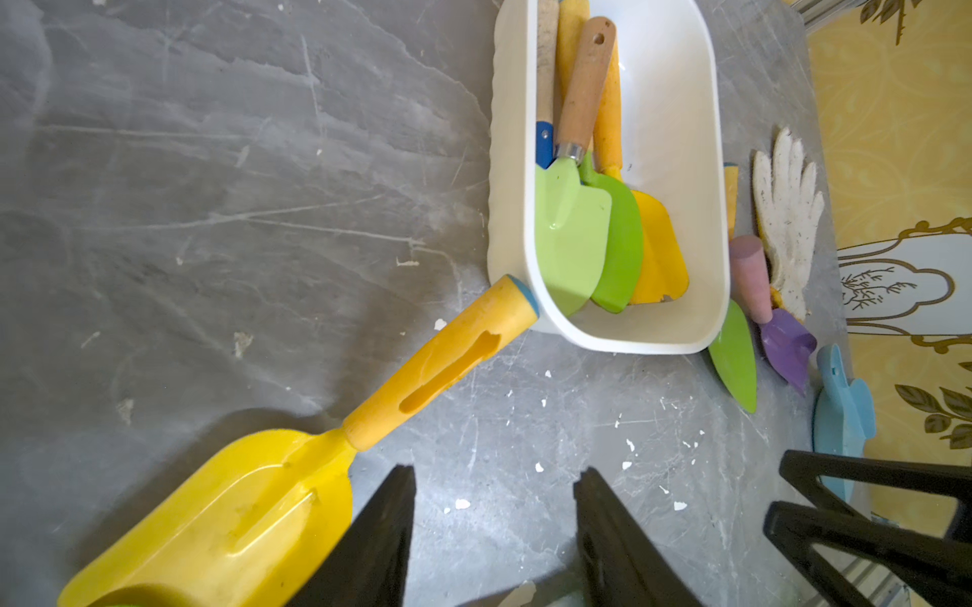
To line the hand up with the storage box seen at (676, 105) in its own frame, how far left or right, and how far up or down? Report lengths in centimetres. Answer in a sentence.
The in-plane displacement from the gripper axis to the storage box seen at (676, 105) amounts to 14.8 centimetres right and 9.2 centimetres up.
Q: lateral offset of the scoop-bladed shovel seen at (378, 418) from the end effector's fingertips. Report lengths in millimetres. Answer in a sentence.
The horizontal offset in the image from the tool tip to the scoop-bladed shovel seen at (378, 418) is 49 millimetres left.
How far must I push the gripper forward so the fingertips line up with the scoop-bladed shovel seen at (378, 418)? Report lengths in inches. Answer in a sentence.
The scoop-bladed shovel seen at (378, 418) lies ahead of the gripper tips, along the gripper axis, by 1.9 inches.
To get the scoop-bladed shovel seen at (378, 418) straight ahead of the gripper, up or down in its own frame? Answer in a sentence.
To aim directly at the scoop-bladed shovel seen at (378, 418), the end effector must shift, in its own frame, down.
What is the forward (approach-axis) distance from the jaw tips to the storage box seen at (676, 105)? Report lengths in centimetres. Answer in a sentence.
The along-axis distance from the fingertips to the storage box seen at (676, 105) works out to 23.6 centimetres.
